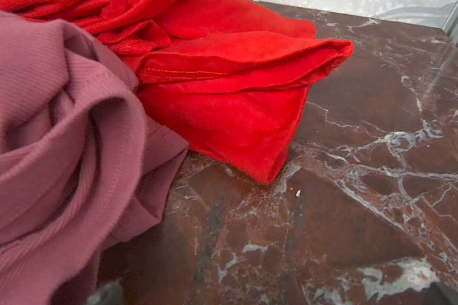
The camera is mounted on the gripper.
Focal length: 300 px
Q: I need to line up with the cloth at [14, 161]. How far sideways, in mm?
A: 91 mm to the left
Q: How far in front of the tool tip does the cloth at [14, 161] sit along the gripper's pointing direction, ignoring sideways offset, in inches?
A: ~1.2 in
